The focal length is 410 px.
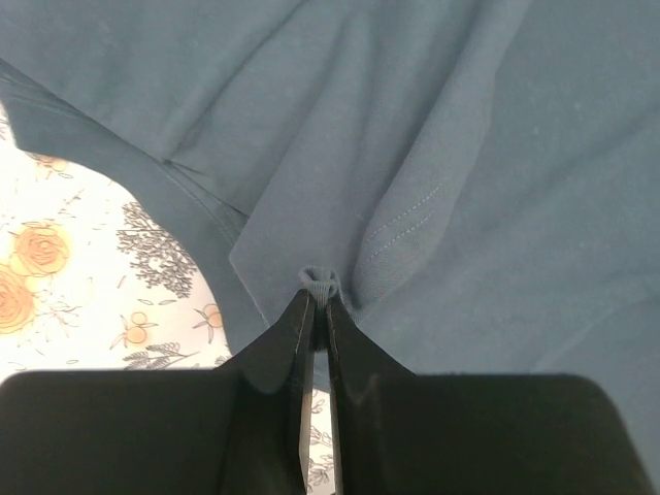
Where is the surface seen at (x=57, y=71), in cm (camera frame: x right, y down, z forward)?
(-12.3, -8.3, 18.6)

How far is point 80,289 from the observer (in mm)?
220

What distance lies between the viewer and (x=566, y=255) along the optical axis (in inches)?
8.83

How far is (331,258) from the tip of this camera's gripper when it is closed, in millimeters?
66

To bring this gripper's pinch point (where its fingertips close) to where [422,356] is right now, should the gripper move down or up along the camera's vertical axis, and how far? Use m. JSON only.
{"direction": "down", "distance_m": 0.044}

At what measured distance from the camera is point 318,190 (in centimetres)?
20.5

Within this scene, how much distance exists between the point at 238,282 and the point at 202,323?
0.035m

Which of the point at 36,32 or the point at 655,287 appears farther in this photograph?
the point at 655,287

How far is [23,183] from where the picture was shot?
0.201 metres

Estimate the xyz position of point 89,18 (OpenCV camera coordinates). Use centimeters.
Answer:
(-10.5, -10.5, 18.0)

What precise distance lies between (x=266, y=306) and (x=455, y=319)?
4.27 inches

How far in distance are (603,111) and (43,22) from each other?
0.890ft

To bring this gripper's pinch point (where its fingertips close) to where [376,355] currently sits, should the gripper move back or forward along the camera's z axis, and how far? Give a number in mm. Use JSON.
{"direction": "back", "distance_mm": 63}

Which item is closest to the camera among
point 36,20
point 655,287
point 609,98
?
point 36,20

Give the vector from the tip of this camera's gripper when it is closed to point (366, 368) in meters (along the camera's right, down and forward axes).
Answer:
(0.010, 0.005, -0.071)

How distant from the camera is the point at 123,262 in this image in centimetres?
21.7

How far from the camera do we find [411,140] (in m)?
0.202

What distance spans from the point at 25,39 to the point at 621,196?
0.306 m

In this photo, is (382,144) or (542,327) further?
(542,327)

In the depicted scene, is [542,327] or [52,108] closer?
[52,108]

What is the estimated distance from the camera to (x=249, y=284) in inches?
8.35

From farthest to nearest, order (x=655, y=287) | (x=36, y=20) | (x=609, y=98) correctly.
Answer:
1. (x=655, y=287)
2. (x=609, y=98)
3. (x=36, y=20)

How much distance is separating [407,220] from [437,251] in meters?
0.027

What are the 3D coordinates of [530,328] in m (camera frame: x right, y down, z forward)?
(0.123, 0.046, 0.237)

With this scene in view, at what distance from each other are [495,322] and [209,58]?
207 millimetres

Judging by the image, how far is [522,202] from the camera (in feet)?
0.703

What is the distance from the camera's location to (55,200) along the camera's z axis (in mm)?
205
